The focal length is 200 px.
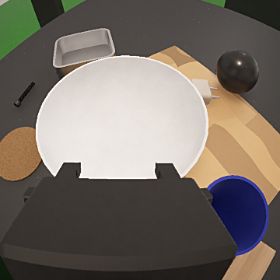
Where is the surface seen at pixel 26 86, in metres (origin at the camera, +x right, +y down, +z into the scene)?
(-0.218, -0.103, 0.335)

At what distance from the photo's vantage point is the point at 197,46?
0.387 m

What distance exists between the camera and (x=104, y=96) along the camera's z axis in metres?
0.290

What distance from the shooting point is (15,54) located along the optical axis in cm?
39.4

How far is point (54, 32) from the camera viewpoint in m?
0.430

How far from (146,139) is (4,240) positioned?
233 mm

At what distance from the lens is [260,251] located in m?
0.156

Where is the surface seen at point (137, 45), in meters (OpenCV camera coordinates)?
(-0.003, -0.195, 0.386)

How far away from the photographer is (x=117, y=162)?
25.6cm

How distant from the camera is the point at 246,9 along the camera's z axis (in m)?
1.324

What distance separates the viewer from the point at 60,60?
1.140 ft

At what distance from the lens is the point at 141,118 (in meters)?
0.289

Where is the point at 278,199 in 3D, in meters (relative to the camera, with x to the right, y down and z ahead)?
(0.198, 0.083, 0.231)
